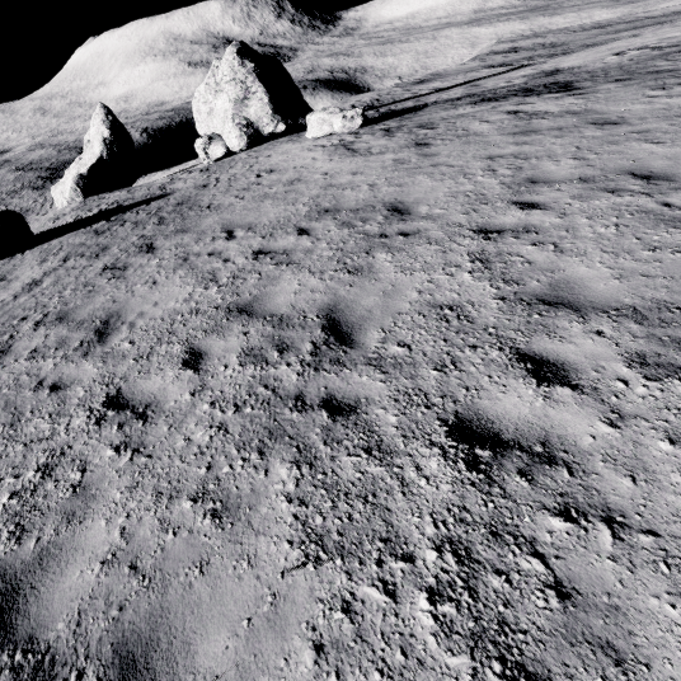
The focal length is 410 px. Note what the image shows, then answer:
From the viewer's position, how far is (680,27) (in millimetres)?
19964

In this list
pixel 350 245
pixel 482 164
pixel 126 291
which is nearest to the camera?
pixel 350 245

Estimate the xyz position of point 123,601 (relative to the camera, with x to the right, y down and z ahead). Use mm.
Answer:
(-1569, 1892, 2857)

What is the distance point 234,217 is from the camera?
10616 mm

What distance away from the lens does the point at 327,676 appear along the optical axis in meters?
2.28

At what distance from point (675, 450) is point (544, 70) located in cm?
2388

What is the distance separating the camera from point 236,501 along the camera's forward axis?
337cm

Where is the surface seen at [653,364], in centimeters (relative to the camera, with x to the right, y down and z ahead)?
(275, 21, 362)

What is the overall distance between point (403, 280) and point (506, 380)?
2.40 meters

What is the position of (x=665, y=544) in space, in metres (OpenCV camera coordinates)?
(1.98, 1.25, 2.48)

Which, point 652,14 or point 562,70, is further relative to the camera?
point 652,14

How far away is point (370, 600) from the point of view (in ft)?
8.41

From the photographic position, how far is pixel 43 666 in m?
2.61

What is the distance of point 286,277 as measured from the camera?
22.1 feet

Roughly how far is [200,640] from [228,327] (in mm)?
3932

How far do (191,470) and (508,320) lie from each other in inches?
144

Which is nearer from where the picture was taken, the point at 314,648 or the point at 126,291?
the point at 314,648

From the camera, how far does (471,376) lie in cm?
398

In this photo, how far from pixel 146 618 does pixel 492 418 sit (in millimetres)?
3033

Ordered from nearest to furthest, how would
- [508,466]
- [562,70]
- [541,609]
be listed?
[541,609], [508,466], [562,70]

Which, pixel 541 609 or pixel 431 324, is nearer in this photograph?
pixel 541 609

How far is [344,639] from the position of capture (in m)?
2.41

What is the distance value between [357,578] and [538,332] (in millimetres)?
3029
